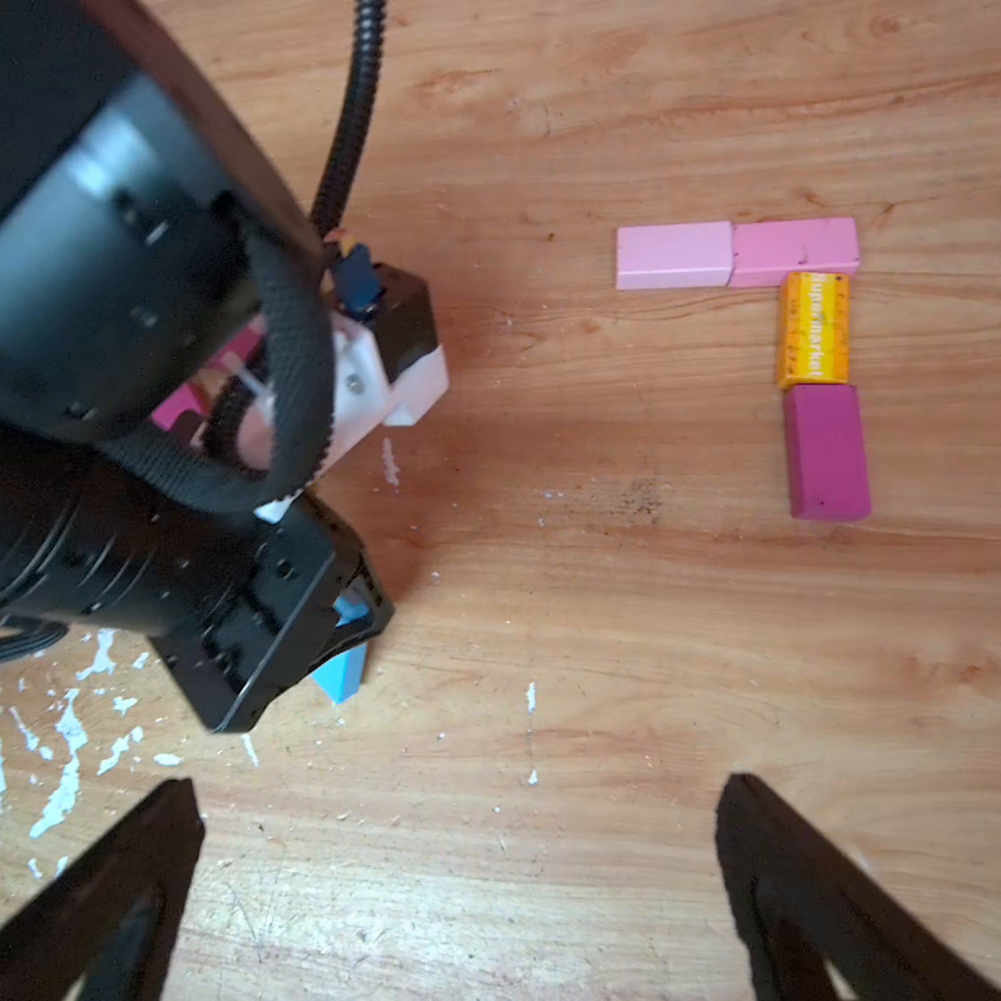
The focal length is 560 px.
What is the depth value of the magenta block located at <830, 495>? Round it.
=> 26 cm
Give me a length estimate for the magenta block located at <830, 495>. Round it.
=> 6 cm
